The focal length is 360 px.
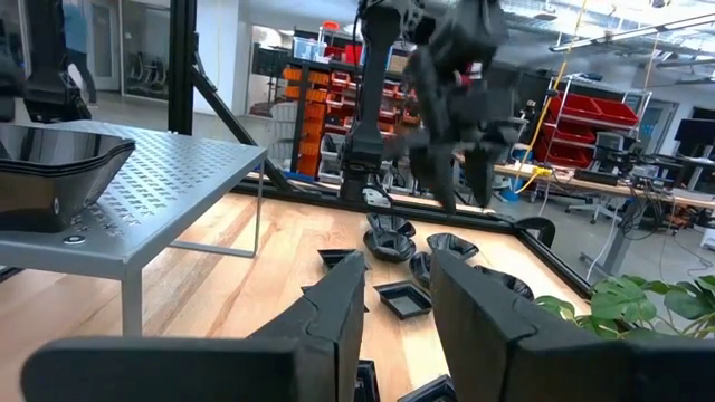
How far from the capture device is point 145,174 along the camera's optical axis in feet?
0.970

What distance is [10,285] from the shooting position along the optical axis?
37.0 cm

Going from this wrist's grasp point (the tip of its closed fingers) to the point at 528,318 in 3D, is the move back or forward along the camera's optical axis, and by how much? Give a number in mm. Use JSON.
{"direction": "back", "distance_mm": 45}

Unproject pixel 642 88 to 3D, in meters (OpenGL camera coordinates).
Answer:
(3.335, 1.348, -4.203)

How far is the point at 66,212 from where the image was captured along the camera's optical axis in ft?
0.609

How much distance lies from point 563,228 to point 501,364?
13.104 feet

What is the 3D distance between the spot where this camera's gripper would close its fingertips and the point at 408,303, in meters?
0.367

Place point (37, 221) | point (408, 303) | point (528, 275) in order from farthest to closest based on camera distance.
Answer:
point (528, 275) → point (408, 303) → point (37, 221)

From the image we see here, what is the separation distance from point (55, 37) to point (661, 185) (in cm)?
318.5

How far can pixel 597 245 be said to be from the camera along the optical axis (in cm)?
321.7

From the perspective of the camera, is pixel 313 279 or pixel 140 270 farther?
pixel 313 279

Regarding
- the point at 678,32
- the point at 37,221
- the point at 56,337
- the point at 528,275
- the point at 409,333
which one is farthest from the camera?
the point at 678,32

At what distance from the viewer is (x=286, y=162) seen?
287.9 centimetres

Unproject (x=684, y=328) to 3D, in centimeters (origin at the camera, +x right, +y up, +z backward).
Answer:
(29.8, -11.5, -32.8)

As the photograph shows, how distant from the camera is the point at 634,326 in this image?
33.8 cm

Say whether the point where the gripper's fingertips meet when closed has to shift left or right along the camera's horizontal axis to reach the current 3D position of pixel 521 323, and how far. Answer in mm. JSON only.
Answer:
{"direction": "right", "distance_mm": 18}

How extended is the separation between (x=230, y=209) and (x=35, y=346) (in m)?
0.384

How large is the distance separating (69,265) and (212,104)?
0.583 metres

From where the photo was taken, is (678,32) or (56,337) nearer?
(56,337)

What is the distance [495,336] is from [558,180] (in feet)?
8.483

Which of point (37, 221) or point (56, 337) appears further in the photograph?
point (56, 337)

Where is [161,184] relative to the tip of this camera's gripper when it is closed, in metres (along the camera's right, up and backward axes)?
(-0.164, 0.033, -0.170)

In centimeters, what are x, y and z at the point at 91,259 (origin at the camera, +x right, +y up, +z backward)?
(-12.9, -2.7, -17.3)

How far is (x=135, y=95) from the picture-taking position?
4.577 meters

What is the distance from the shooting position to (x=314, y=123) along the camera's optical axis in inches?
107.59

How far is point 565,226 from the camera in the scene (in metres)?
3.602

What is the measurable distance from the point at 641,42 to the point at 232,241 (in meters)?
5.281
